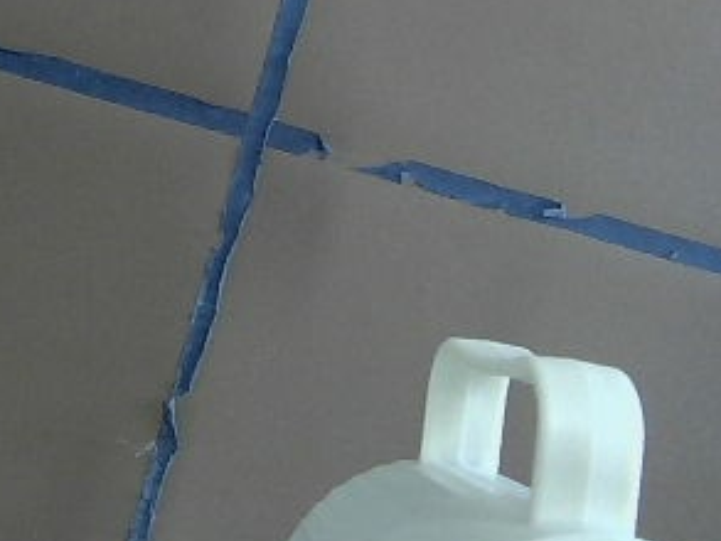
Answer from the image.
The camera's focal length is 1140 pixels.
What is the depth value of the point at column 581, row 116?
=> Around 17.7 in
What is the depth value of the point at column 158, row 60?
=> Around 15.9 in
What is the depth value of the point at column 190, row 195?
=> Around 16.4 in
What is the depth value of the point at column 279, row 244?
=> Around 16.8 in
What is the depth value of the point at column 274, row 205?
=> Around 16.7 in
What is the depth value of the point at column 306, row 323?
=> Around 17.1 in
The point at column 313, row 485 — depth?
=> Around 17.5 in
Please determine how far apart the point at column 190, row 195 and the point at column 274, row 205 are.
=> Around 1.2 in
